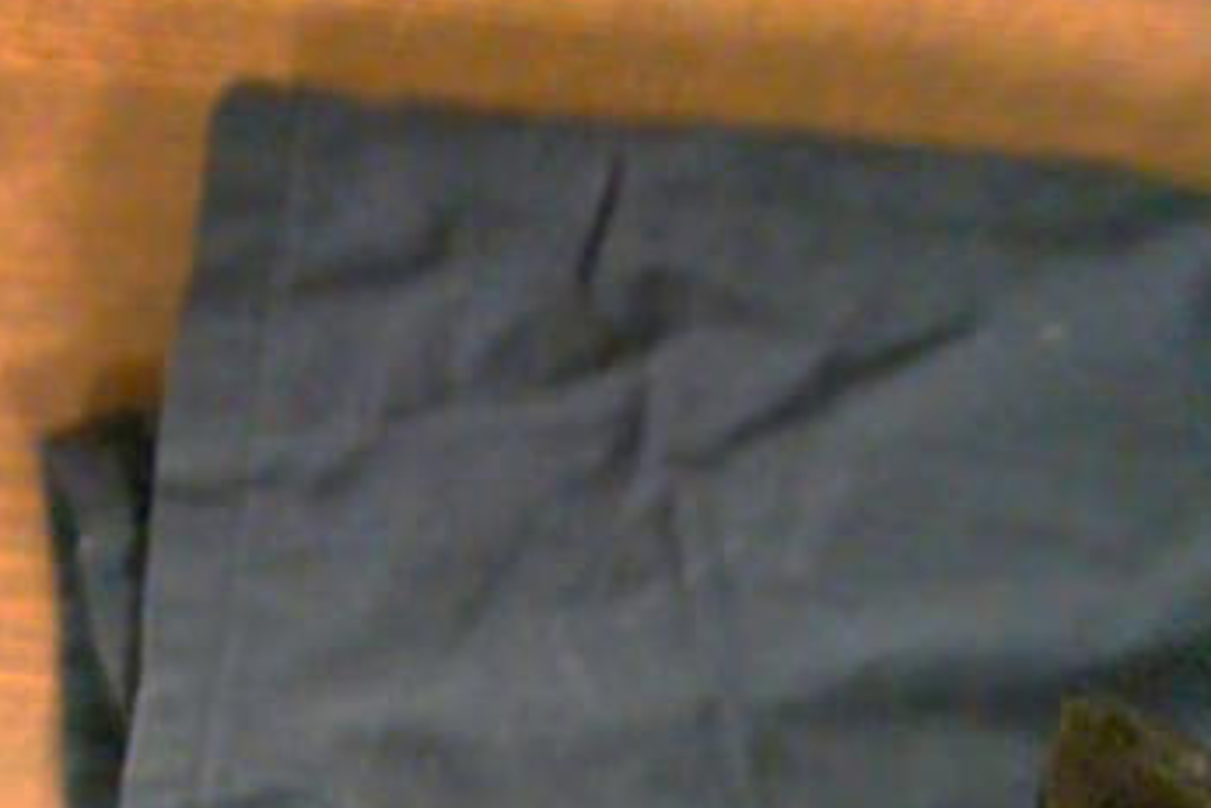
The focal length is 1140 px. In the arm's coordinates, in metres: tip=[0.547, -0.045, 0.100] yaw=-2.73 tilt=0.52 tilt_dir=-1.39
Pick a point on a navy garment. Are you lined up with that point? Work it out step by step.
Navy garment: at (736, 452)
Going straight down, the gripper lands at: (419, 574)
Error right in the image ≈ 0.058 m
Error up in the image ≈ 0.021 m
Image right, in the arm's axes = (cos(yaw), sin(yaw)) = (cos(-2.73), sin(-2.73)) = (-0.916, -0.400)
Image up, in the arm's axes = (-sin(yaw), cos(yaw)) = (0.400, -0.916)
Move = error right × image right + error up × image up = 0.058 × (-0.916, -0.400) + 0.021 × (0.400, -0.916) = (-0.045, -0.042) m
Target = tip + move = (0.547, -0.045) + (-0.045, -0.042) = (0.502, -0.087) m
Distance to move = √((-0.045)² + (-0.042)²) = 0.062 m
Lined up (within 0.02 m)? 0.062 ≥ 0.02, so no
